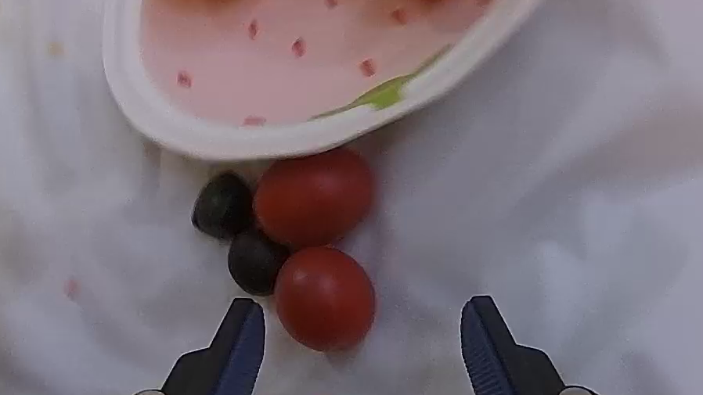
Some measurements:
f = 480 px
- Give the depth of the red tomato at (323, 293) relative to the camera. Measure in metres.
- From the viewpoint of this photo, the red tomato at (323, 293) is 0.138 m away.
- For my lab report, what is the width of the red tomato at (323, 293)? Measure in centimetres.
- In reality, the red tomato at (323, 293) is 3.0 cm wide.
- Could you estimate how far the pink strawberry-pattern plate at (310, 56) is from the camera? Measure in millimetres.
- Looking through the camera, the pink strawberry-pattern plate at (310, 56) is about 182 mm away.
